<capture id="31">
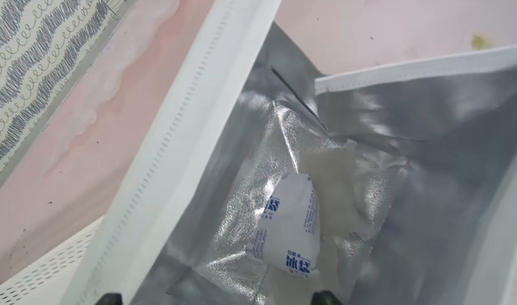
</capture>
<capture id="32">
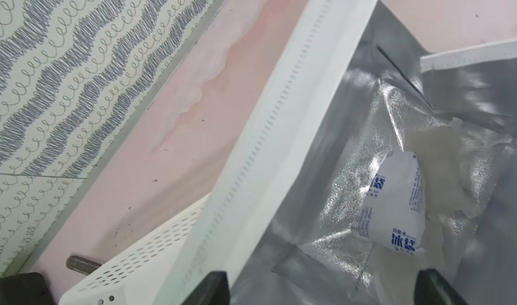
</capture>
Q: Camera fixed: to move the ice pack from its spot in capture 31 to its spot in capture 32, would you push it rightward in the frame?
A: yes
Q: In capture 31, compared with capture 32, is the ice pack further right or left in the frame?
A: left
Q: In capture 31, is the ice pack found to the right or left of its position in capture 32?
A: left
